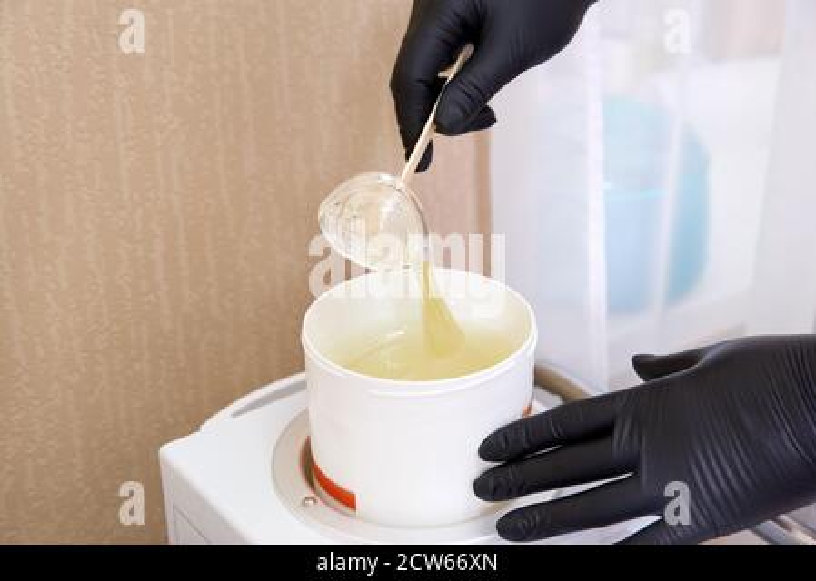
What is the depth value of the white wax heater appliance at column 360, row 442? 69.5cm
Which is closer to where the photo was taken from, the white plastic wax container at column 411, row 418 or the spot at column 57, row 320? the white plastic wax container at column 411, row 418
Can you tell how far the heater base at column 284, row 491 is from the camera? 74.1cm
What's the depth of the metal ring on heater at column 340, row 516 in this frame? 72.3cm
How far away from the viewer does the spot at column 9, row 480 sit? 84.4cm
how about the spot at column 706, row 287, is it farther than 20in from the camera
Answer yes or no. yes
